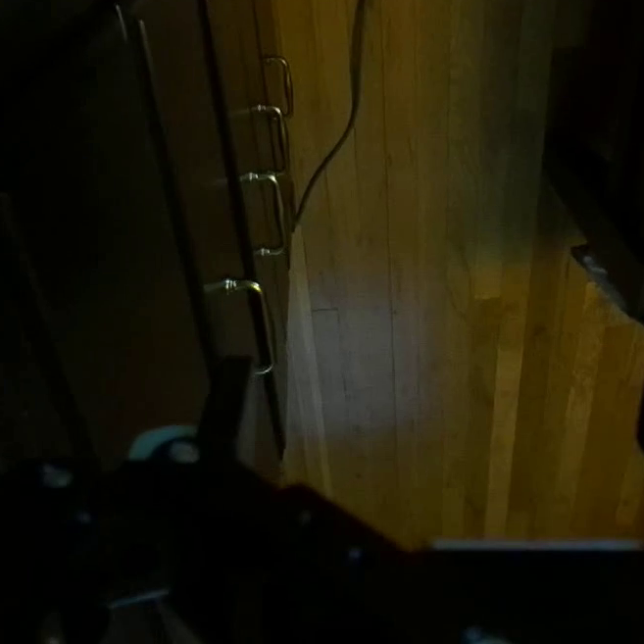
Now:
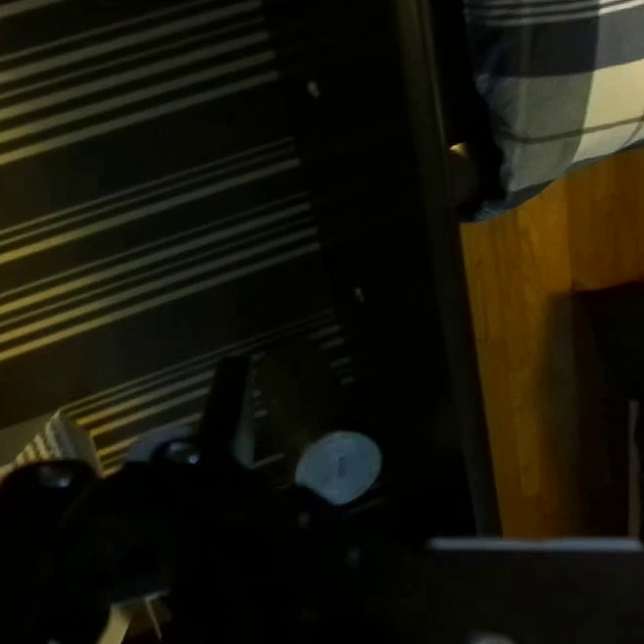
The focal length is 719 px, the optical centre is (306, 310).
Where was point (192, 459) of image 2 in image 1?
on the gripper
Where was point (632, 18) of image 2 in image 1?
out of view
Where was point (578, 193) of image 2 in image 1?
out of view
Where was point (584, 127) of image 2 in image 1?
out of view
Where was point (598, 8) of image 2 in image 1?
out of view
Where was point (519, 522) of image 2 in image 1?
hidden
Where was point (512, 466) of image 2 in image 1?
[611, 498]
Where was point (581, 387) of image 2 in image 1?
out of view
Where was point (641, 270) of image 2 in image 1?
out of view
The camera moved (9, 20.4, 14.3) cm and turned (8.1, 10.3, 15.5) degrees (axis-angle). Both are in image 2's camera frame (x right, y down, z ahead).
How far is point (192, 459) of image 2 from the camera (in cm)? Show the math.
In image 1: it moves with the camera, so can't triangulate
Estimated depth: about 11.4 cm
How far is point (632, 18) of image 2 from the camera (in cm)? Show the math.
In image 1: out of view, so can't triangulate
Estimated depth: about 79.3 cm
